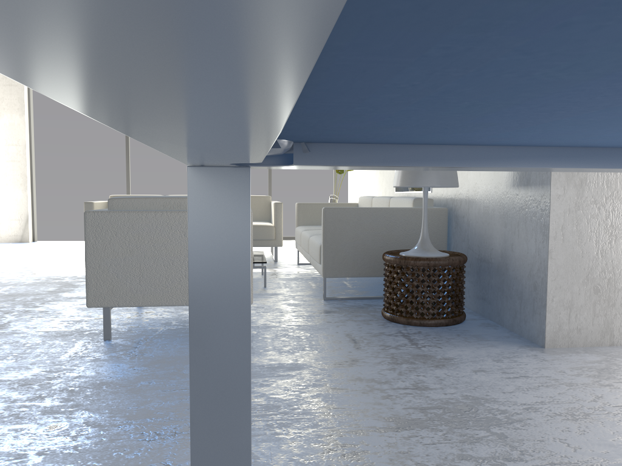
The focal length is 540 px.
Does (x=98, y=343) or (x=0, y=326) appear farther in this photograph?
(x=0, y=326)

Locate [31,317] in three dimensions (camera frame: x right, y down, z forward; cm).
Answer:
(-151, 46, 292)

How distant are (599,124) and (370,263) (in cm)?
277

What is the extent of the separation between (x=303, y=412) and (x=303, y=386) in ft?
0.74

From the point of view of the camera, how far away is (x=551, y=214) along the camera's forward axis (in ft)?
7.63

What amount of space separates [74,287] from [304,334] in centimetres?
210

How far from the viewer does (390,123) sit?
621 millimetres

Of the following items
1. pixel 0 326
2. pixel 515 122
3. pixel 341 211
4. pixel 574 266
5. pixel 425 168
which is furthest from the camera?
pixel 341 211

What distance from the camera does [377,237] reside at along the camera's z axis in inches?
133

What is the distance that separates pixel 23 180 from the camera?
7.24 m

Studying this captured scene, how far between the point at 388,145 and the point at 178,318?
2268 mm

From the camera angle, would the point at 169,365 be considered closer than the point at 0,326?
Yes

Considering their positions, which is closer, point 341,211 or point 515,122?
point 515,122

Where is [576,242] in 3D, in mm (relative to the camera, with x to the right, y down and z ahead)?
(1159, 41, 2348)

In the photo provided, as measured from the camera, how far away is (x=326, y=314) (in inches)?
119

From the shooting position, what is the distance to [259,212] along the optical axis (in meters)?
5.86

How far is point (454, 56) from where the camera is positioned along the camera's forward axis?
1.05 ft

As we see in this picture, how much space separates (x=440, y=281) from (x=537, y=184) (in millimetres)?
665

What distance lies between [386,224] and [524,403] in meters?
1.75

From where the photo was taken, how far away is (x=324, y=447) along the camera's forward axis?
56.3 inches

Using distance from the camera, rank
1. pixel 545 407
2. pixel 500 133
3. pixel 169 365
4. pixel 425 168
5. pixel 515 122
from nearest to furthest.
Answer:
pixel 515 122, pixel 500 133, pixel 425 168, pixel 545 407, pixel 169 365

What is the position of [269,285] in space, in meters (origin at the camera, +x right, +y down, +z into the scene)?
(-0.30, 0.39, 3.97)

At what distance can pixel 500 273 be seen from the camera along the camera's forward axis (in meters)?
2.77
